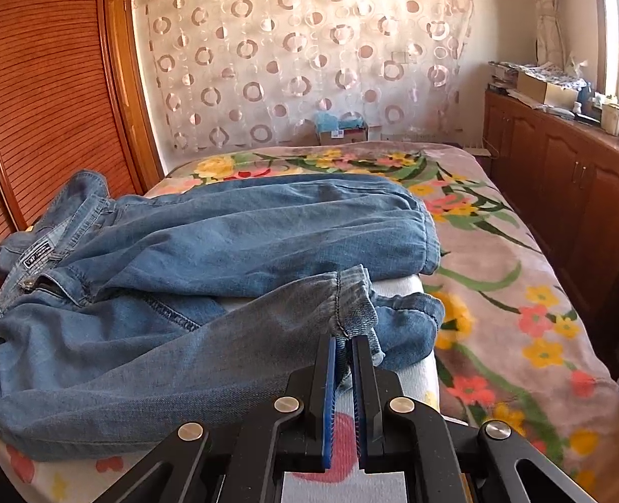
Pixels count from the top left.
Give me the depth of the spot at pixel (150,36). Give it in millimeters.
About 1598 millimeters from the camera.
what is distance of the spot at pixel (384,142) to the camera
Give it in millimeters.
That's 1351 millimeters.
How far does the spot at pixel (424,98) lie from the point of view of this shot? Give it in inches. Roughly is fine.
Around 66 inches.
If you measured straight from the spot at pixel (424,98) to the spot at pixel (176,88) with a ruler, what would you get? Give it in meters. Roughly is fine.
1.67 meters or so.
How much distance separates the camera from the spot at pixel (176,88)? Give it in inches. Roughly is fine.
72 inches from the camera.
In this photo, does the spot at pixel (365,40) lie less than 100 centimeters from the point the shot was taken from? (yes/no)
no
